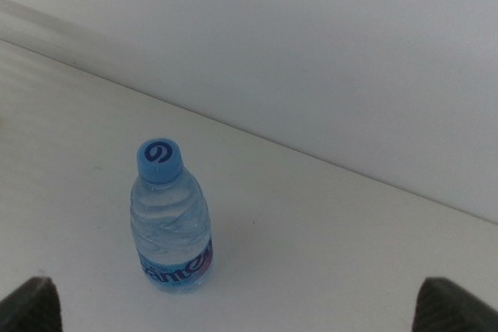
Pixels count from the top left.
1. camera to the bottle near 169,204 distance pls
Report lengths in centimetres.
Around 42.9 cm
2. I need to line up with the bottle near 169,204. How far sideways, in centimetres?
3.2 cm left
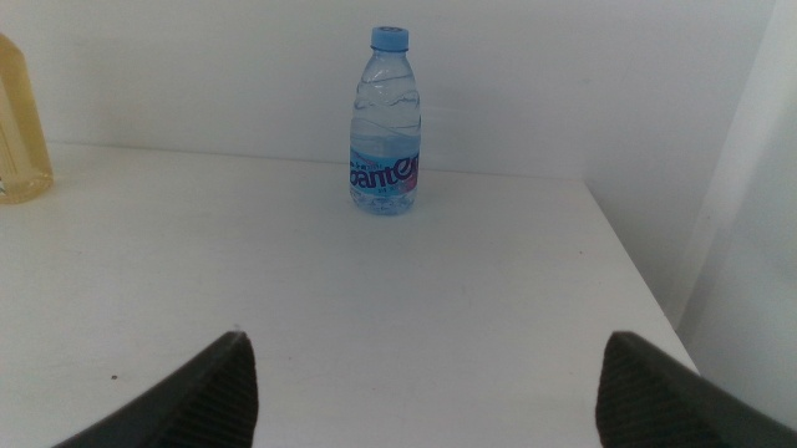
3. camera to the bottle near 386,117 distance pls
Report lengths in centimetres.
Around 49.5 cm
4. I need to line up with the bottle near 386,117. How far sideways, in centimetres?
1.7 cm left
